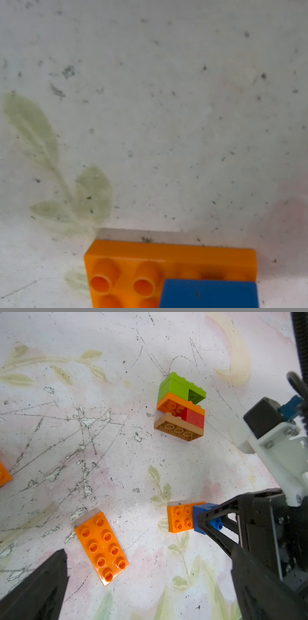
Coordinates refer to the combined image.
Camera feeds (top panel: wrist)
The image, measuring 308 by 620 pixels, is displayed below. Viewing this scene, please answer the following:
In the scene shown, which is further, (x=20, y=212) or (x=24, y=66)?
(x=20, y=212)

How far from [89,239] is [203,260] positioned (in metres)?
0.05

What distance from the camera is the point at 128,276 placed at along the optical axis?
108mm

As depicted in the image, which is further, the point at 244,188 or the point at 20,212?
the point at 20,212

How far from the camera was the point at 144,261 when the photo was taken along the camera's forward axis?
0.345 feet

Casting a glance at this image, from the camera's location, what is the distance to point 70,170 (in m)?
0.11

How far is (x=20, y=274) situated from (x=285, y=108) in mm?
127

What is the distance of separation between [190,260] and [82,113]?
2.37 inches

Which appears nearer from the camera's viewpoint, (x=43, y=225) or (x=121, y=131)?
(x=121, y=131)

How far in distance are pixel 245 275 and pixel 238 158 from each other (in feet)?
0.13

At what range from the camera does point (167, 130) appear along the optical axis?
0.317 ft

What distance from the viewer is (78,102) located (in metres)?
0.10

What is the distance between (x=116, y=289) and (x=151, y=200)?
1.41 inches

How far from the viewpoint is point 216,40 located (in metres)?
0.09

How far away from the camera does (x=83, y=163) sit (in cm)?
10.9

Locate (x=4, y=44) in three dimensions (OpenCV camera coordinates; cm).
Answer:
(-4.4, -3.1, 10.2)

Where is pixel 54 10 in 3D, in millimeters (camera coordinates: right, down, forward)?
(-28, -39, 95)

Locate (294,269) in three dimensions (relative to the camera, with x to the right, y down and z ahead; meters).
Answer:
(0.054, 0.042, 0.100)

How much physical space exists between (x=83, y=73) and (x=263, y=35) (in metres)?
0.06

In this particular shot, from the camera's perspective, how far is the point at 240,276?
0.10m

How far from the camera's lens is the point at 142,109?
9.7 centimetres
